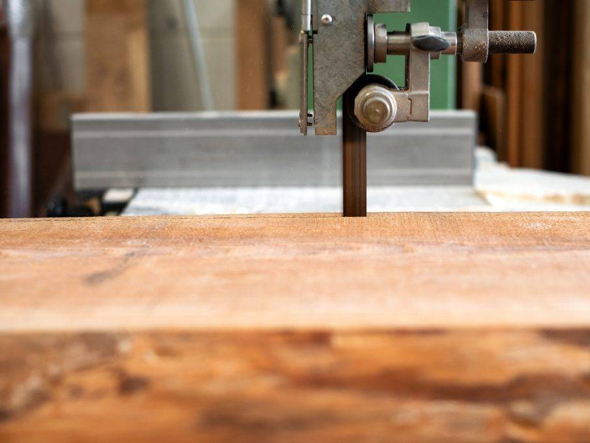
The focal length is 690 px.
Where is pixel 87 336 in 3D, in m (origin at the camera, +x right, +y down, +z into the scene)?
(-0.15, 0.08, 0.51)

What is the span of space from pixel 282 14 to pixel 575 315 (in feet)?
8.48

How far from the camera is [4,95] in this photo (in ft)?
11.2

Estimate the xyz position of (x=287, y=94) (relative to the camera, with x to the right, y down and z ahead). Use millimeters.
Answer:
(-43, -698, 3785)

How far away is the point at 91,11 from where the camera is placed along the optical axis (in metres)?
3.58

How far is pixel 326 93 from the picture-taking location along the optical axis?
2.98ft

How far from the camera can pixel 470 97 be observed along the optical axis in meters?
4.35

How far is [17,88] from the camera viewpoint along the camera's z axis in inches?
134

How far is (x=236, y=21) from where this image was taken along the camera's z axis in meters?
3.91

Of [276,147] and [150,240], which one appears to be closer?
[150,240]

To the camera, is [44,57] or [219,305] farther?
[44,57]

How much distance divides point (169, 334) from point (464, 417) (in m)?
0.23

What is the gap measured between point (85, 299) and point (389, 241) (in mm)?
347

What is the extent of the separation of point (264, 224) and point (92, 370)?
398mm

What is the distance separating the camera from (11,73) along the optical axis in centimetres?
338

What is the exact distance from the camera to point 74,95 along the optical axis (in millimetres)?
3889

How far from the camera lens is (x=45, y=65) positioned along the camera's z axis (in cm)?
403

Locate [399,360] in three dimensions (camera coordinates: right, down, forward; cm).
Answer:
(8, 10, 50)

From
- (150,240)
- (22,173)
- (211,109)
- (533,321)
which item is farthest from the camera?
(211,109)

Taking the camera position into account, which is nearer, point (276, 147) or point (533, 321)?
point (533, 321)

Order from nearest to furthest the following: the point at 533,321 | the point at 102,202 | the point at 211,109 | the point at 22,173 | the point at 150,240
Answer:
the point at 533,321
the point at 150,240
the point at 102,202
the point at 22,173
the point at 211,109

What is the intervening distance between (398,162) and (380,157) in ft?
0.13

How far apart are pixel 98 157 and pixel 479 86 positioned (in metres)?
3.62
